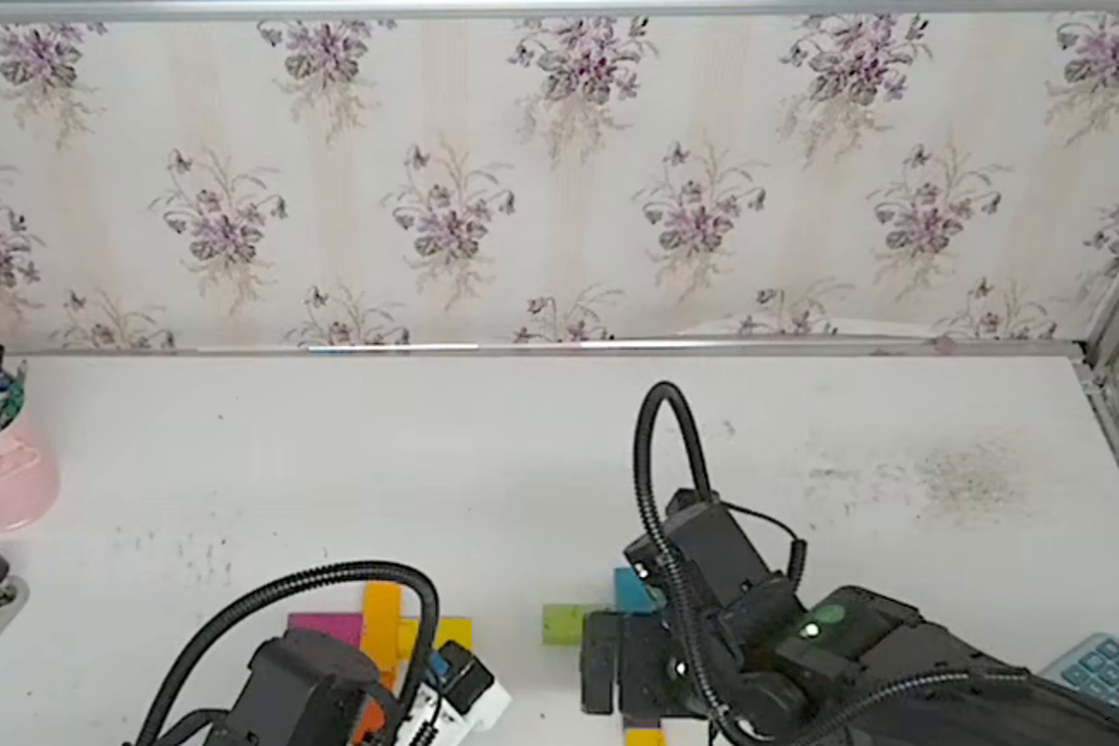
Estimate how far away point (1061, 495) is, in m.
1.137
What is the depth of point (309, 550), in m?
1.086
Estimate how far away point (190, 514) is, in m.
1.110
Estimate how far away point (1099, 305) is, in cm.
125.3
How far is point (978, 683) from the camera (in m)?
0.572
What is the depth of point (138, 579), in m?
1.078
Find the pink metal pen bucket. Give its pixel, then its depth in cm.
(6, 481), 104.6 cm
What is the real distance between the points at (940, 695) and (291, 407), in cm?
79.6
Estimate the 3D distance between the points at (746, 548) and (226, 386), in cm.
69.7
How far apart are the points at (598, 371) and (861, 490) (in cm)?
28.6
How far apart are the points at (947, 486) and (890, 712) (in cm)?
61.2
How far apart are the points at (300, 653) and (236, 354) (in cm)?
67.2
